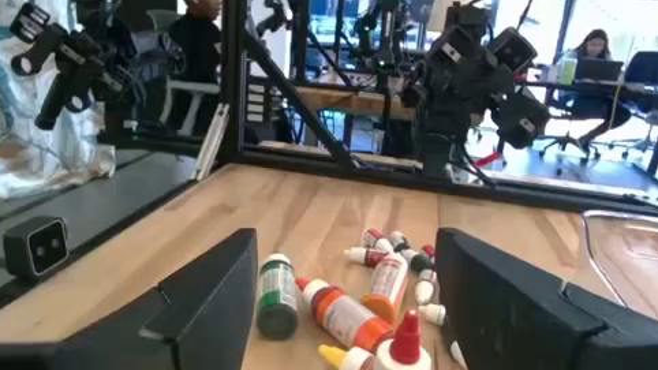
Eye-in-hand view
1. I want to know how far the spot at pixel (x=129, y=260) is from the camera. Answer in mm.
462
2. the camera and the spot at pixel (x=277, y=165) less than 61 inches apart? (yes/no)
Yes.
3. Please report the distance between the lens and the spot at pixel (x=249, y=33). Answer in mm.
721
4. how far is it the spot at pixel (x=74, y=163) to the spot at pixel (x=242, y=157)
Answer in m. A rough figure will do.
1.98
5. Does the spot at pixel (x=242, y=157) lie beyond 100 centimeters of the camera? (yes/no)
No.
